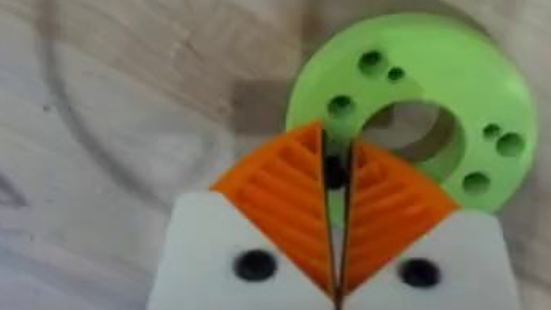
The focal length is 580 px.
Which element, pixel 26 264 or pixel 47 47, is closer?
pixel 47 47

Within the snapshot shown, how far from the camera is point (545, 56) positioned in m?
0.203

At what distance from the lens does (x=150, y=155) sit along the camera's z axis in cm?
23.6

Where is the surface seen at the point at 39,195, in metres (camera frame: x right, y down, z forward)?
(-0.097, 0.016, 0.250)

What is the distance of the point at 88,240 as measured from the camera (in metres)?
0.260

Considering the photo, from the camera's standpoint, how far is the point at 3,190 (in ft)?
0.819

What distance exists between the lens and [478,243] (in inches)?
5.80

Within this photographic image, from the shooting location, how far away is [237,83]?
0.217 m

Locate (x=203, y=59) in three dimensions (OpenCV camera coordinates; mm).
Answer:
(-26, -35, 214)

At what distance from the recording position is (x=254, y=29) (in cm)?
20.6

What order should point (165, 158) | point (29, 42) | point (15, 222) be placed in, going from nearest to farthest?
point (29, 42)
point (165, 158)
point (15, 222)

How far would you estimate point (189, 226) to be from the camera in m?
0.155

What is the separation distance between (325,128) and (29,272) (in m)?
0.156

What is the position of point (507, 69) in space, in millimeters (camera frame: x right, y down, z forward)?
(76, -28, 186)

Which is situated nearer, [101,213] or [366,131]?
[366,131]

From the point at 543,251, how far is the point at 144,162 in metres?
0.172

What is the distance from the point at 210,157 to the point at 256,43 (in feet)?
0.170

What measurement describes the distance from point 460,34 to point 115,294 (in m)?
0.190

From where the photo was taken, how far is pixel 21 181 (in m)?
0.247

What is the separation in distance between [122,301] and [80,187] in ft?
0.205

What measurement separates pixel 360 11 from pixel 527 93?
0.064 metres

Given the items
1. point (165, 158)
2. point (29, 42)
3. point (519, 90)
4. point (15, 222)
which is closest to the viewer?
point (519, 90)

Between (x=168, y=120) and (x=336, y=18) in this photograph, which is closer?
(x=336, y=18)
